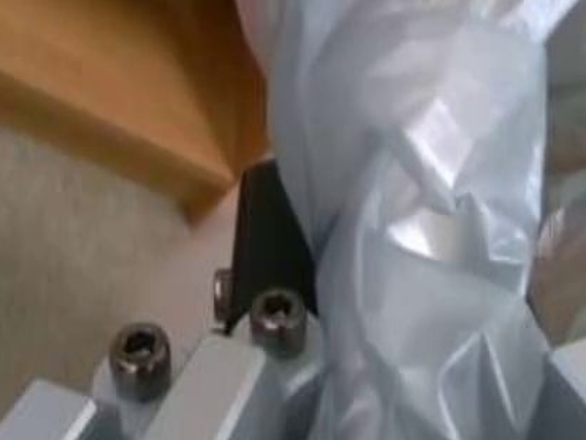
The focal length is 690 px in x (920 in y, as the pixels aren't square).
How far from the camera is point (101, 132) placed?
494 mm

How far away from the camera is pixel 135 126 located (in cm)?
50.2

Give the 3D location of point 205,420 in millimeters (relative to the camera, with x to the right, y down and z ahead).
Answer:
(-10, 17, 83)

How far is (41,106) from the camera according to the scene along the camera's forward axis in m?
0.470

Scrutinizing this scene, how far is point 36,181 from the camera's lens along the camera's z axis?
1.676ft

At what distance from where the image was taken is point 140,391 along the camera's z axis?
9.7cm

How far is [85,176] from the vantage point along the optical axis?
53.8 cm

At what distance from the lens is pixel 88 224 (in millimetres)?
531

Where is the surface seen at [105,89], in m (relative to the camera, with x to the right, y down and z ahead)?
(-0.135, -0.071, 0.494)

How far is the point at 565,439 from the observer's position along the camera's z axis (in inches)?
3.45

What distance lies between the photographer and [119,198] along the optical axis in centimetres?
55.4
